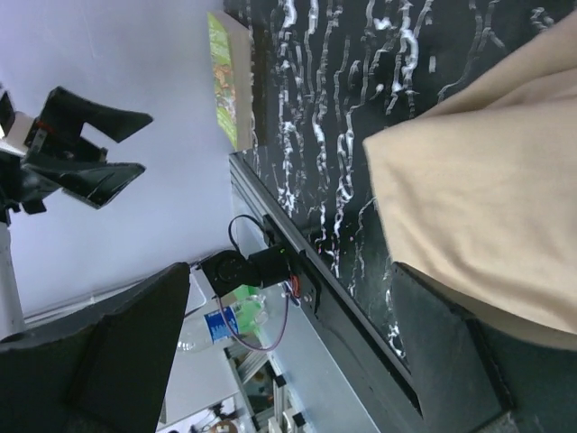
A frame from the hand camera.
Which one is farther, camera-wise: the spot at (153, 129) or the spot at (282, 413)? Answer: The spot at (282, 413).
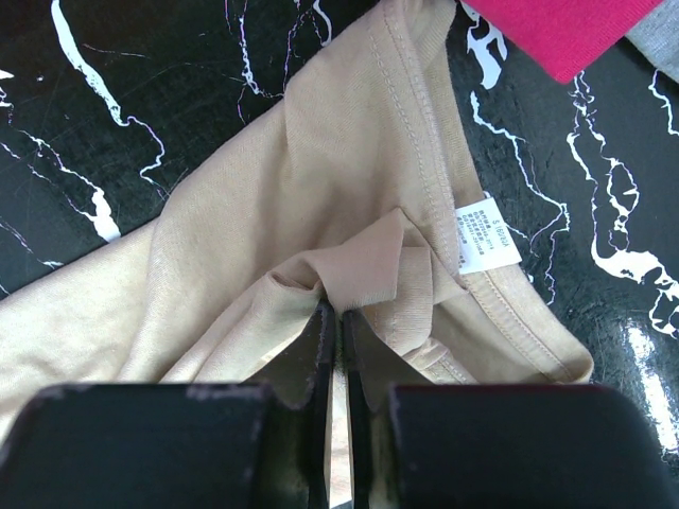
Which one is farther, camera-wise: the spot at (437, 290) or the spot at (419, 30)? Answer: The spot at (437, 290).
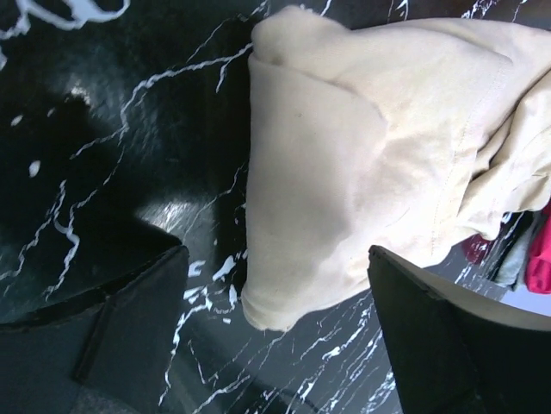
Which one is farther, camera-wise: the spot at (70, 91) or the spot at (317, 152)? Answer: The spot at (317, 152).
